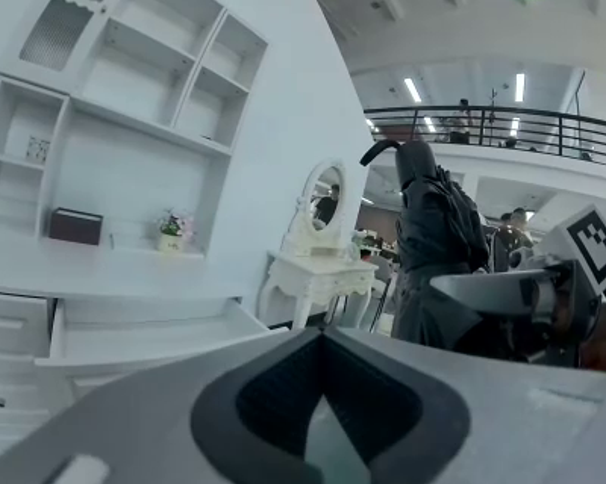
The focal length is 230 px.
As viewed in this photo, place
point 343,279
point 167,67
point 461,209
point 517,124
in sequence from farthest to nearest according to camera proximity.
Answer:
point 517,124, point 343,279, point 167,67, point 461,209

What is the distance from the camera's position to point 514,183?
269.5 cm

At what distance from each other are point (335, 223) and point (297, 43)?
1.52m

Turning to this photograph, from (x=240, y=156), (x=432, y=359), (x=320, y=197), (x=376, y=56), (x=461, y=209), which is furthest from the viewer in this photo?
(x=376, y=56)

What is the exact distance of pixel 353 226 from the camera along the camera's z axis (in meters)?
2.39

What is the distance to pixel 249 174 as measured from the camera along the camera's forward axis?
133.9cm

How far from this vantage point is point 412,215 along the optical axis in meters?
0.18

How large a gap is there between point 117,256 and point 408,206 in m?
0.94

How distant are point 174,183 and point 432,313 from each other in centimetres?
121.0

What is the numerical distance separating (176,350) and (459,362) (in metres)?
0.71

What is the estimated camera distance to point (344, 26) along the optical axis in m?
3.90

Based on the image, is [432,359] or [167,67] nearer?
[432,359]

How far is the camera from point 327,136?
1.74 meters

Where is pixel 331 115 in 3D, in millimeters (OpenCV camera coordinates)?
(225, -1041, 1700)

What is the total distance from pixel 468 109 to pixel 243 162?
14.041ft

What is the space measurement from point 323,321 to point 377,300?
2.215 feet

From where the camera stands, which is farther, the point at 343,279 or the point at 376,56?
the point at 376,56

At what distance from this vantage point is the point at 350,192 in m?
2.20

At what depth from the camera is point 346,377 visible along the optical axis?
0.09 meters

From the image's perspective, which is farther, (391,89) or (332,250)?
(391,89)

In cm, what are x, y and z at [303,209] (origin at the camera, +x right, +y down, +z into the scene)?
(0.5, -24.9, 174.2)

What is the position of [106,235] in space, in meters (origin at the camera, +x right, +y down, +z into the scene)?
(-0.887, -0.009, 0.870)

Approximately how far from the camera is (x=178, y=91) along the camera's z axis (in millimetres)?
793
